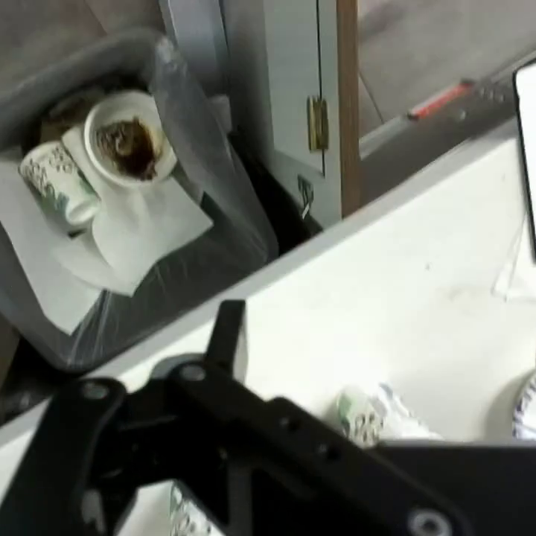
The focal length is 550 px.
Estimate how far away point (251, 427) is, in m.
0.09
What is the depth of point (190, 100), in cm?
76.8
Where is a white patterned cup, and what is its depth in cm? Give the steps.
Pixel: (49, 170)
Endpoints: (34, 149), (86, 225)
Apparent size = √((86 − 34)² + (225 − 149)²) = 92 px
Real size ≈ 14.1 cm
Distance = focal length × real size ÷ apparent size = 550 × 14.1 ÷ 92 = 84.3 cm
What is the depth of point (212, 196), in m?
0.86
